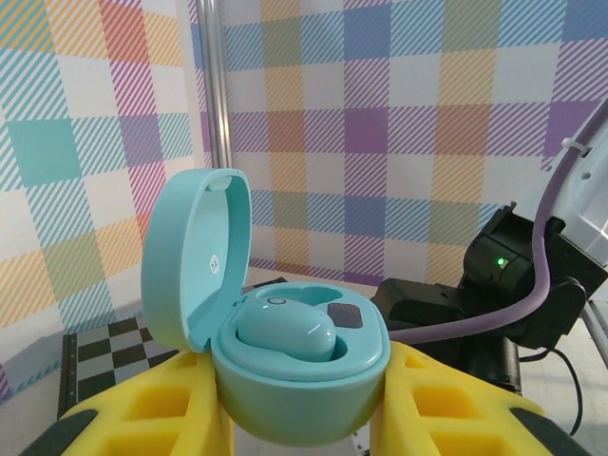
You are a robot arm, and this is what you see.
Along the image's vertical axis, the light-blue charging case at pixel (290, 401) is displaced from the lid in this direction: down.
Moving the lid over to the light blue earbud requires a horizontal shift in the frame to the right.
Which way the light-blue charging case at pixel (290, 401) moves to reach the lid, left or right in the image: left.
